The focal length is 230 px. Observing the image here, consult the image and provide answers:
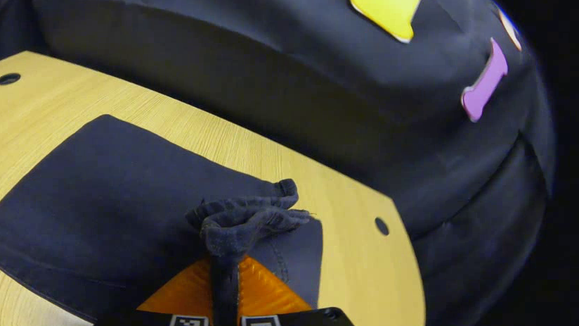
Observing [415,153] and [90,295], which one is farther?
[415,153]

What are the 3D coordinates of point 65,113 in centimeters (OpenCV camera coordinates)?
(-28.8, -8.0, 17.9)

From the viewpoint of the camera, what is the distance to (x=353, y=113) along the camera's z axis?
420 millimetres

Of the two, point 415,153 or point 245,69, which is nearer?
point 245,69

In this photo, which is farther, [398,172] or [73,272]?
[398,172]

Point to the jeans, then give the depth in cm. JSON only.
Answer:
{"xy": [114, 203], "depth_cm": 14.3}

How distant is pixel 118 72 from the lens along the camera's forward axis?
29.6 centimetres

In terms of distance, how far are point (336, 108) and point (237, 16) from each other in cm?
25.1

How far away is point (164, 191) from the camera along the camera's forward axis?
0.617 ft

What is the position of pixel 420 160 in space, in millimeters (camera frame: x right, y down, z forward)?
(344, -6, 511)

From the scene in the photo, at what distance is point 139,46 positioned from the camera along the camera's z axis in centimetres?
27.3

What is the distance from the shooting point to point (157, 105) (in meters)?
0.310

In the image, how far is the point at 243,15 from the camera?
0.902ft

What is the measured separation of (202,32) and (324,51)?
7.93 inches

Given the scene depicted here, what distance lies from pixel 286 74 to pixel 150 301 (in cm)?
37.8

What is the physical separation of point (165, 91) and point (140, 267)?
34.9 centimetres

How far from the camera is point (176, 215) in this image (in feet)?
0.580

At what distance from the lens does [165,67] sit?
31.2 centimetres
